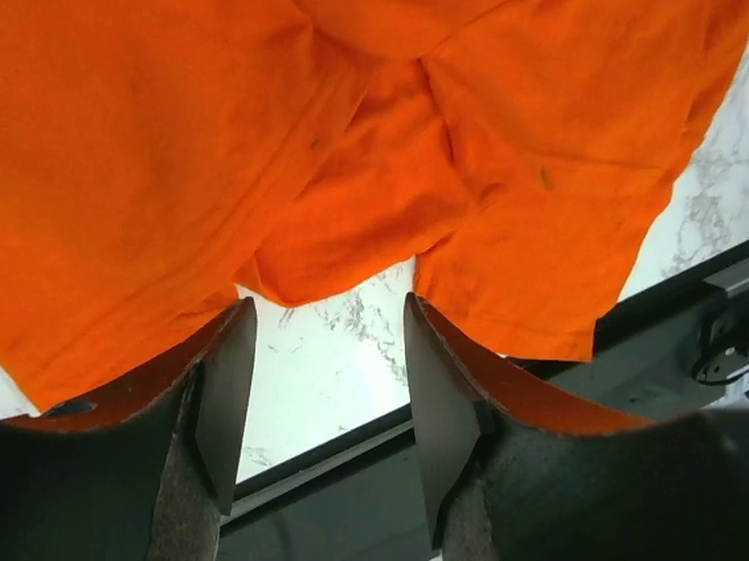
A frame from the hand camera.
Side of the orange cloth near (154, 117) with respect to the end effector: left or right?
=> Left
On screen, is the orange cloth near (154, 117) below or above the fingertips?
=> Above
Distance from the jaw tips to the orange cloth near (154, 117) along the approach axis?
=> 7.8 centimeters
